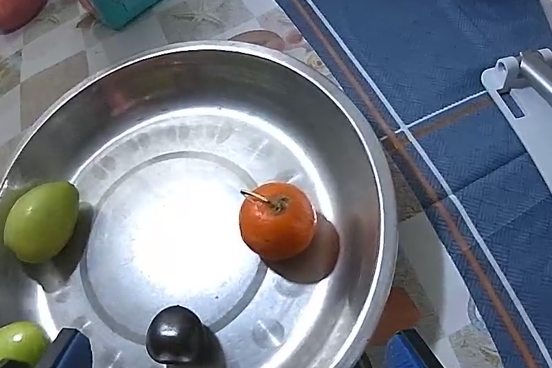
Hey, how wide's the small orange at pixel x=277, y=217? Answer in mm.
35 mm
What's the camera's distance to the steel bowl? Answer in mm.
259 mm
